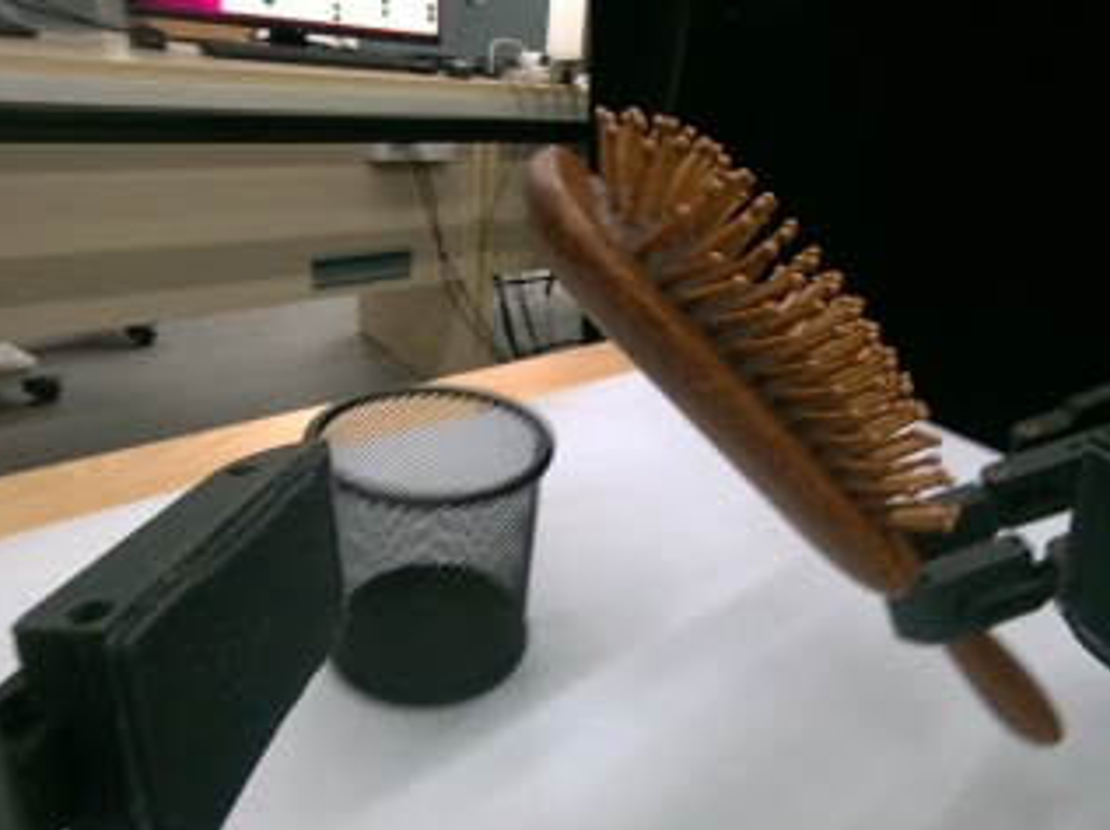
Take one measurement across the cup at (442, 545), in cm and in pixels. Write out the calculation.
Physical size ≈ 12.5 cm
Edges: (425, 386), (459, 700)
Apparent size = √((459 − 425)² + (700 − 386)²) = 316 px
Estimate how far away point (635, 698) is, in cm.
30.7
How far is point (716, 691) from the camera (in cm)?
31.6
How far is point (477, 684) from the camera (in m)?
0.298
